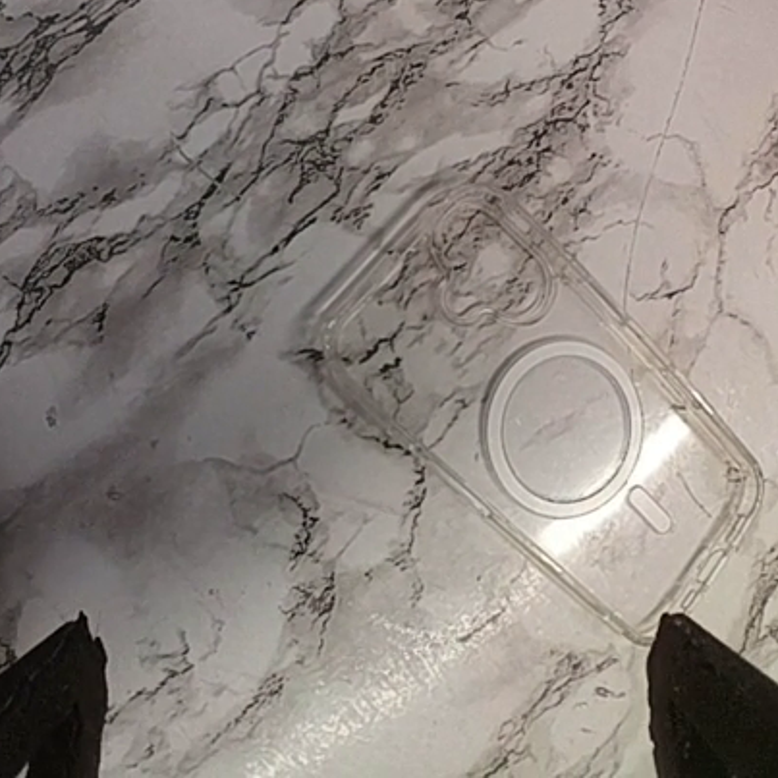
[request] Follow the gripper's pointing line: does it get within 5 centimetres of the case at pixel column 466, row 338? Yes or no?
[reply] yes
